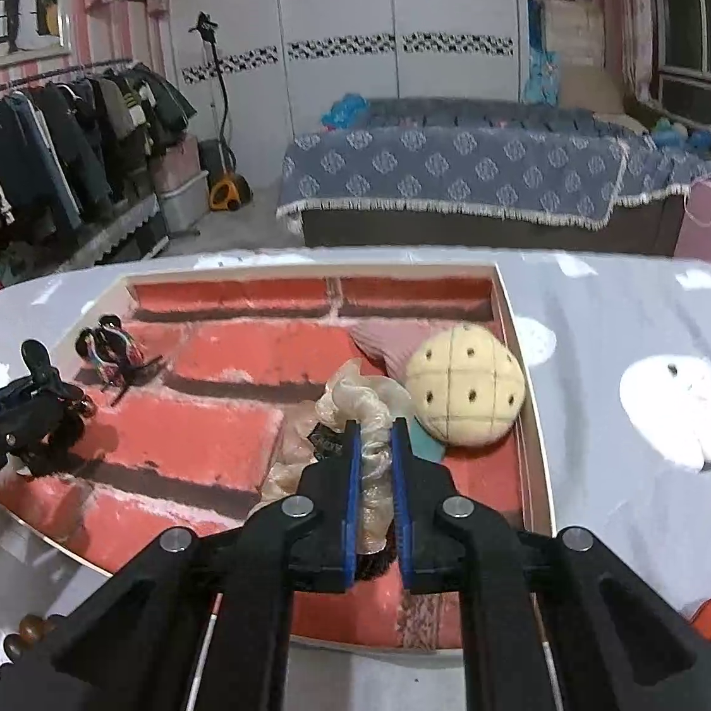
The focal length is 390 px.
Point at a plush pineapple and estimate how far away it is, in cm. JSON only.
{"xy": [463, 380], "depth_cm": 17.2}
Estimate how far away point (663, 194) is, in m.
1.18
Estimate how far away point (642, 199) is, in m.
1.21
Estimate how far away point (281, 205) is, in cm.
133.5
